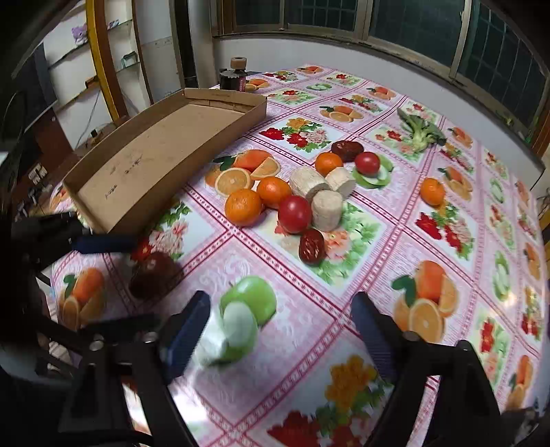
Of the pair point (113, 231) and point (311, 124), the one farther out is point (311, 124).
Of the two, point (300, 154) and point (119, 243), the farther is point (300, 154).
Looking through the camera, point (421, 80) is about 0.69 metres away.
In the real scene, point (119, 243) and point (300, 154) are separated by 0.23 metres, point to point.
